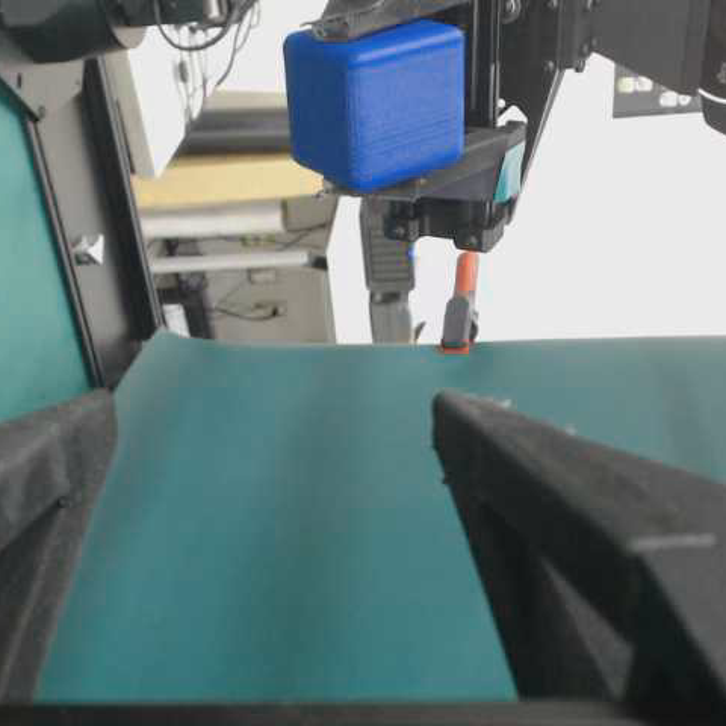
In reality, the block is 2.0 inches wide.
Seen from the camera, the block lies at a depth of 10.5 inches.
